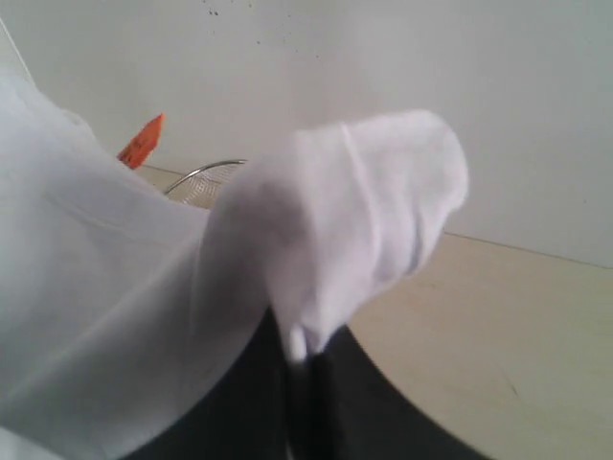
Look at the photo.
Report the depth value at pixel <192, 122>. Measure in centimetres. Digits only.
81.4
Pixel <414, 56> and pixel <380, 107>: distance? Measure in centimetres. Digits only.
8.6
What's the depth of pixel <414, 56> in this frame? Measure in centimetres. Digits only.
54.8
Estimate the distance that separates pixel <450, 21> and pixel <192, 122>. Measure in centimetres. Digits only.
47.0
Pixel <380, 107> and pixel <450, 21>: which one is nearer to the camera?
pixel <450, 21>
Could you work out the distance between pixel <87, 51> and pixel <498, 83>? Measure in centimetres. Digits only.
67.7
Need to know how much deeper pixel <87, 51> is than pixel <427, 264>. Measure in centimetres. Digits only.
15.5
